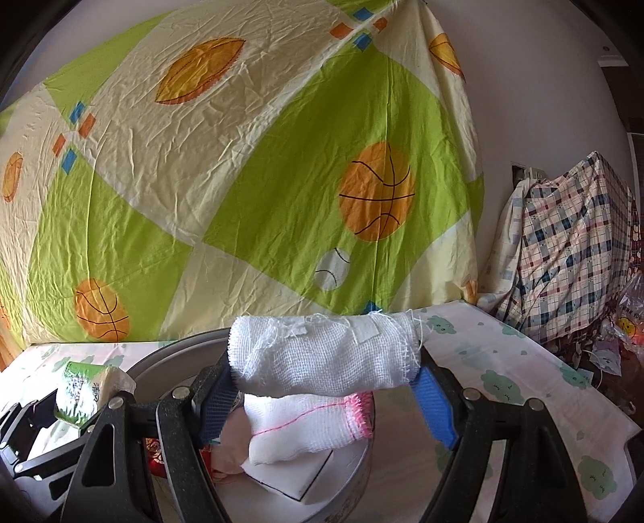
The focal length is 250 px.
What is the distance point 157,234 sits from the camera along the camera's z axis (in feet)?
1.031

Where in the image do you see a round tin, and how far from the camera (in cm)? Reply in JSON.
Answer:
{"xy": [354, 479], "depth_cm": 13.8}

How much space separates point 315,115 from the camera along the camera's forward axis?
32.0 cm

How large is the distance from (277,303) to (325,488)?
31.2 centimetres

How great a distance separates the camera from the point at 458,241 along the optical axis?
0.390 m

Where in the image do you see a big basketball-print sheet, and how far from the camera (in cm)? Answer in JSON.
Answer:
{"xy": [242, 181], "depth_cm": 32.6}

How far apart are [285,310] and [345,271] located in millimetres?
121

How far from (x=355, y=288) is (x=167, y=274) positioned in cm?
32.1

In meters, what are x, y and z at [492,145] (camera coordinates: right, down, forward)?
(0.375, -0.295, 0.402)

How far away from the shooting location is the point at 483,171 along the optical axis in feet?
1.290

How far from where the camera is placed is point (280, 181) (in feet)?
1.154

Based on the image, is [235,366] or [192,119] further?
[192,119]

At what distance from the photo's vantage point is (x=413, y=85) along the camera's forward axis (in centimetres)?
32.4

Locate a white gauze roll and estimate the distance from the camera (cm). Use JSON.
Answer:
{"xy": [326, 354], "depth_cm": 8.9}

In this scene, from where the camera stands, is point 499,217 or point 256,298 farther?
point 499,217

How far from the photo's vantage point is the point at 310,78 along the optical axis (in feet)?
0.950

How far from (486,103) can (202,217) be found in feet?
2.075

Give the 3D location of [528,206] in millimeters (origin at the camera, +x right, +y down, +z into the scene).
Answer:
(448, -156, 391)

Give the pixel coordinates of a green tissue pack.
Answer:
(87, 390)

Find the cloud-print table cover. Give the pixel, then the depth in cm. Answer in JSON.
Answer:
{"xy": [523, 386], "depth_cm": 20.9}

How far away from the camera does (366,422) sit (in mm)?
128

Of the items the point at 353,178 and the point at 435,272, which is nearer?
the point at 353,178
